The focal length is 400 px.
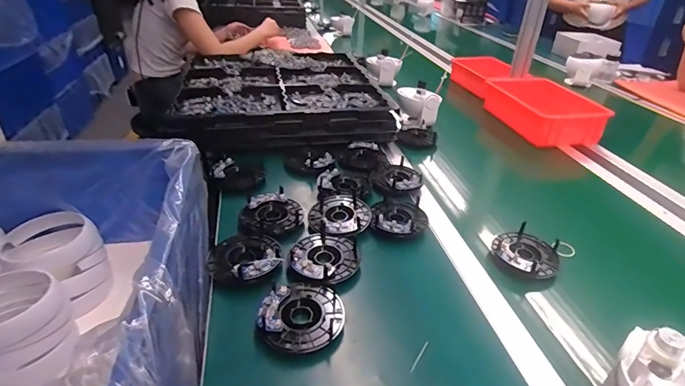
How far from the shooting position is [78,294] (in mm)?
595

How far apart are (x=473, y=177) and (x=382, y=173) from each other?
0.546 metres

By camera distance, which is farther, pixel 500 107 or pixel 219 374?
pixel 500 107

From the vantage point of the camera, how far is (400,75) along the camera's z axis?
1329 millimetres

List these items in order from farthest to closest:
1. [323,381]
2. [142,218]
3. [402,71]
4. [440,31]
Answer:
[440,31], [402,71], [142,218], [323,381]

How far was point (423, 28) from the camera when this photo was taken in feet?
8.535

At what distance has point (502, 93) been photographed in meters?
1.101

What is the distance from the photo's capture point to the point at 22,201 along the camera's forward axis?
61.2 cm

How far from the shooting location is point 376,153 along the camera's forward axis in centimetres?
84.8

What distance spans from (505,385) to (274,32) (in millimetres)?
1479

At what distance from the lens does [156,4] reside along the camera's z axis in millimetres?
1395

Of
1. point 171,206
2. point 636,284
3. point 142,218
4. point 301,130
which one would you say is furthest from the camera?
point 636,284

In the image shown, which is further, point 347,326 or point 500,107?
point 500,107

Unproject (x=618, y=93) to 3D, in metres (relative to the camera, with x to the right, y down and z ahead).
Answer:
(1.022, -0.370, 1.414)

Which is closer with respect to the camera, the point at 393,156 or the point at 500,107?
the point at 393,156

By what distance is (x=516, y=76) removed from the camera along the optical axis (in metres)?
1.167

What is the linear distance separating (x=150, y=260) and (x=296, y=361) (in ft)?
0.631

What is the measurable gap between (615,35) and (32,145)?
2362 millimetres

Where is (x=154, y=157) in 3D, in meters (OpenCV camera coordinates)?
(-0.278, -0.053, 0.607)

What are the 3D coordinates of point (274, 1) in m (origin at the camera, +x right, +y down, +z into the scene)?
(-0.366, -1.046, 2.171)

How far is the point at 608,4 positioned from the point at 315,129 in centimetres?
171.1

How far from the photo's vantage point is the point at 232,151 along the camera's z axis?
82.4 cm

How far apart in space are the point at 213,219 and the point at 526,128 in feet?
2.500
